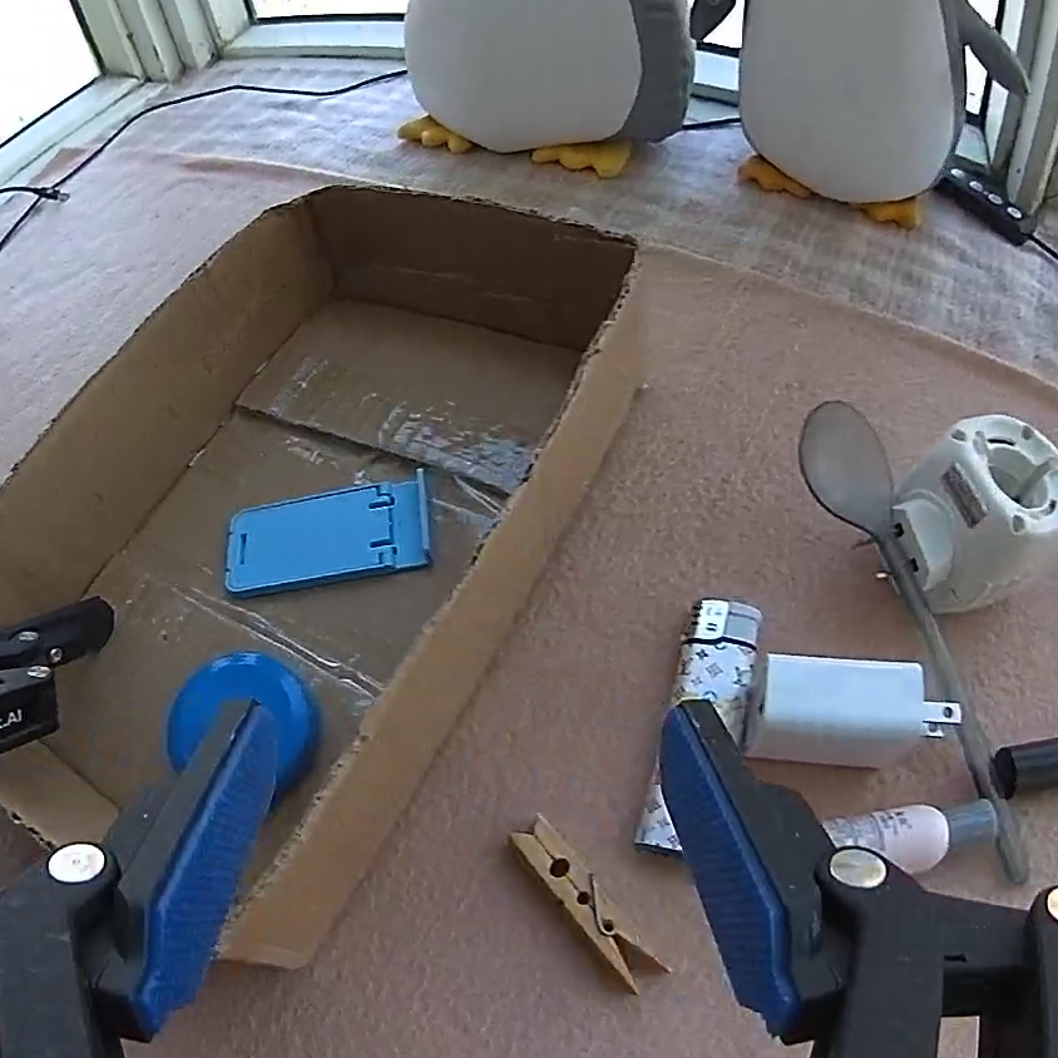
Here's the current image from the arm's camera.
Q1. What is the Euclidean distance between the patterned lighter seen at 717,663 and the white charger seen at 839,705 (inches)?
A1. 1.8 in.

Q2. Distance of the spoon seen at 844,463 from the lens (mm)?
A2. 222 mm.

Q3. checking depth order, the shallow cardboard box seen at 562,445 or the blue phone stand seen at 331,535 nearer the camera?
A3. The shallow cardboard box.

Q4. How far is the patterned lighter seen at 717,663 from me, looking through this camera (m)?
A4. 0.222 m.

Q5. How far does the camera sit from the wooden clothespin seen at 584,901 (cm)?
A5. 19.2 cm.

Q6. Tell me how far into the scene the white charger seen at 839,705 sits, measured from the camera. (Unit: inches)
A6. 7.3 in.

